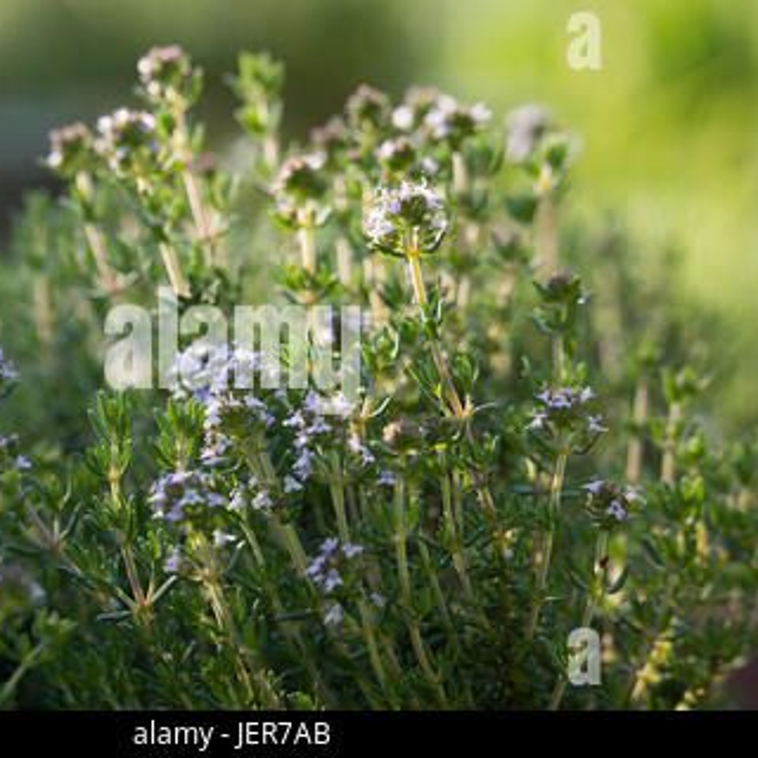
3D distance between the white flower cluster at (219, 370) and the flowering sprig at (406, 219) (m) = 0.05
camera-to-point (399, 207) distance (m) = 0.30
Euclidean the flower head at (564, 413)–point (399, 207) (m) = 0.05
